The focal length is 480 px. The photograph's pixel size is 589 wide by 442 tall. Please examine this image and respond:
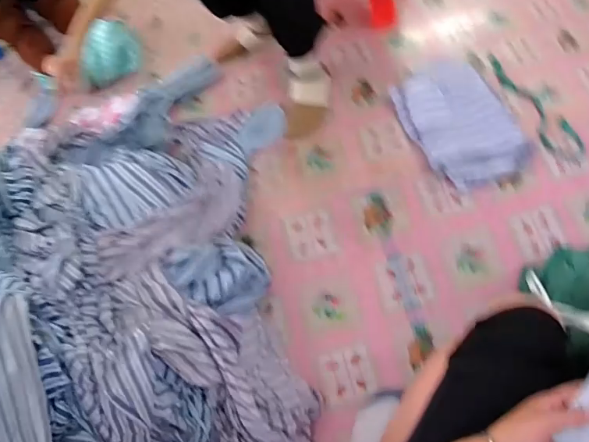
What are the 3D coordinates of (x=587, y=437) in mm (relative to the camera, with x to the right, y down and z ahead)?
(263, 215, 359)

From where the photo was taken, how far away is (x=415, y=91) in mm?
1089

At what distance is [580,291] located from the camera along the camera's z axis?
60.1cm

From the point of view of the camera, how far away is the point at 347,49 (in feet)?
4.09

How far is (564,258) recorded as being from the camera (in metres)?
0.68

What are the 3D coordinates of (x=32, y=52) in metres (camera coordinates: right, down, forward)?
(-0.931, -0.532, 1.397)

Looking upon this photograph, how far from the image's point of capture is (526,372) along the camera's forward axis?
17.74 inches

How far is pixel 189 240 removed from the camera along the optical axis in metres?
0.89

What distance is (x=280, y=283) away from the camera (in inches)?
38.64

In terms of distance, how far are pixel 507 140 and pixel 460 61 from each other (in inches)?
11.05

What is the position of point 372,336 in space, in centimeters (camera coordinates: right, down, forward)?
(14.2, 22.0, 88.5)

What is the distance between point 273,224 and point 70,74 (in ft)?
1.96

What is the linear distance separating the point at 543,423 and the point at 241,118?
39.29 inches

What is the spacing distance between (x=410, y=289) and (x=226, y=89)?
734 mm

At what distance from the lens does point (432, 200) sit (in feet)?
3.20

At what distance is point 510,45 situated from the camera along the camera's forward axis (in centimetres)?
113.0
